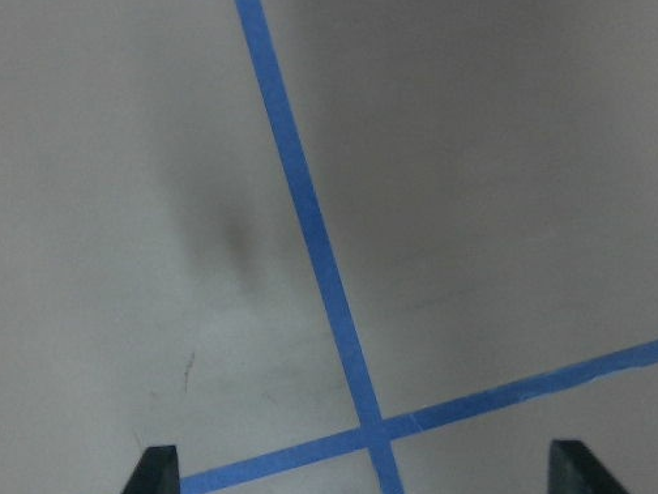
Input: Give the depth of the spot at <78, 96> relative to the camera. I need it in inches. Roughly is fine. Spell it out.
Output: Ten inches
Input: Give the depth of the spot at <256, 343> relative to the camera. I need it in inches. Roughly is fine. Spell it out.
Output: Ten inches
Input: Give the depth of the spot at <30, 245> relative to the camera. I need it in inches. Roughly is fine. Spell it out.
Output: Ten inches
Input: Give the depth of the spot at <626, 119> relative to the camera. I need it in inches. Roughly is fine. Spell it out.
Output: Ten inches
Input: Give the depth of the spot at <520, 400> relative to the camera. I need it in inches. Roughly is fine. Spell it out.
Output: Eleven inches
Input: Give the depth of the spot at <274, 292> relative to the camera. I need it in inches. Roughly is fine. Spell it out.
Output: Ten inches
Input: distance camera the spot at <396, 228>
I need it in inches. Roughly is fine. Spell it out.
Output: Ten inches
